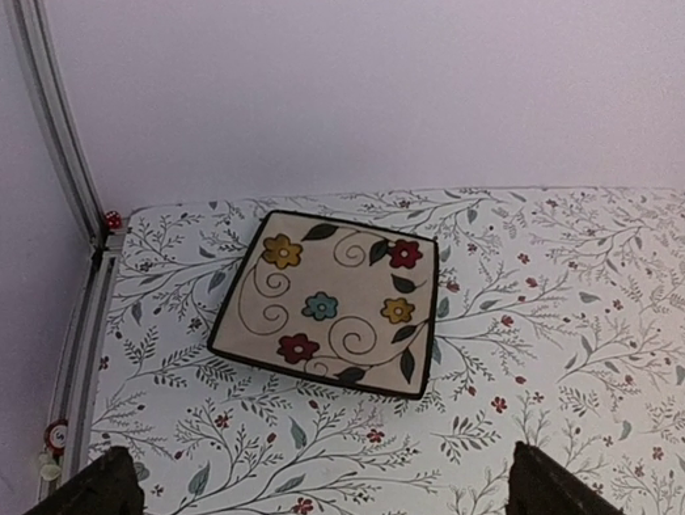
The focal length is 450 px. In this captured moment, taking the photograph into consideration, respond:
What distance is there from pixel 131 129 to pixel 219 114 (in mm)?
109

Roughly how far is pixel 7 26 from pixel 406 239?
0.498 metres

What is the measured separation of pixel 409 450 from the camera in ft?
1.219

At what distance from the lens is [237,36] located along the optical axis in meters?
0.421

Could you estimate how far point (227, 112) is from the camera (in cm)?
48.5

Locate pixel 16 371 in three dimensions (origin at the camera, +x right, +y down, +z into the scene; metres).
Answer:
(-0.313, 0.112, 0.342)

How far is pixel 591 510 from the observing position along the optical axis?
0.209 feet

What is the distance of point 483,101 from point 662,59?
30.8cm

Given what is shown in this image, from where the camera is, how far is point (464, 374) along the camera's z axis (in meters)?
0.428

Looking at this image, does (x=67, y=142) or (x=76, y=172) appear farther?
(x=76, y=172)

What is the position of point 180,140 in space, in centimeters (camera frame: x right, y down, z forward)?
(-19.5, -14.0, 50.1)

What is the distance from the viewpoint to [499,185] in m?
0.641

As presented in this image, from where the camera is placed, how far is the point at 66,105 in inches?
16.68

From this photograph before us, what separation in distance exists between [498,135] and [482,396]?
35.1 cm

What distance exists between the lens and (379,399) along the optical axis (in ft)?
1.330

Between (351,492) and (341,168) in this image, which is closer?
(351,492)

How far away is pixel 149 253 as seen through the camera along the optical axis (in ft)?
1.658

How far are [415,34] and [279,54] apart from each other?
0.503ft

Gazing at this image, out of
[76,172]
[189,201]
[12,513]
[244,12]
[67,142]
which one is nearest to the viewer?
[12,513]

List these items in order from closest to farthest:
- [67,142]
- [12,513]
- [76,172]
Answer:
[12,513] < [67,142] < [76,172]

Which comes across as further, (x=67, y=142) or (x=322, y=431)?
(x=67, y=142)

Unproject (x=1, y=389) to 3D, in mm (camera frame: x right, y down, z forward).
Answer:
(-310, 123, 314)
